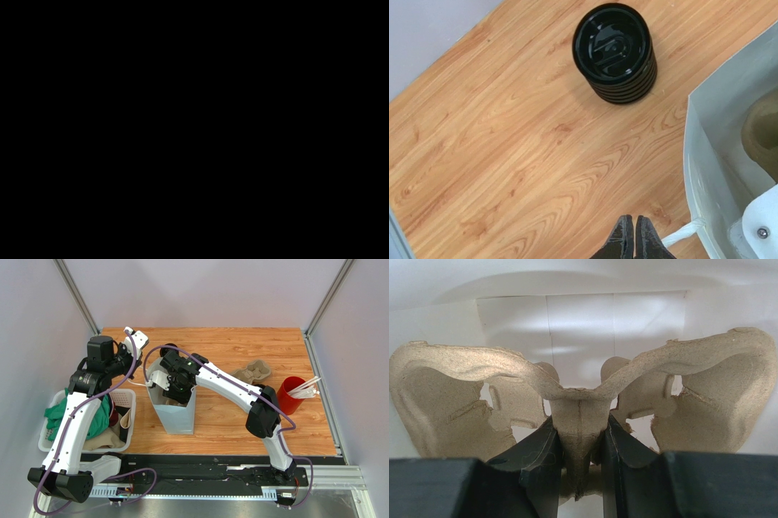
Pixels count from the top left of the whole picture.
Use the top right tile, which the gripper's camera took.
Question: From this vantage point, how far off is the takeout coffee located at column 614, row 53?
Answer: ~41.0cm

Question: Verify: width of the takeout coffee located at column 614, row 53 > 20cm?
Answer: No

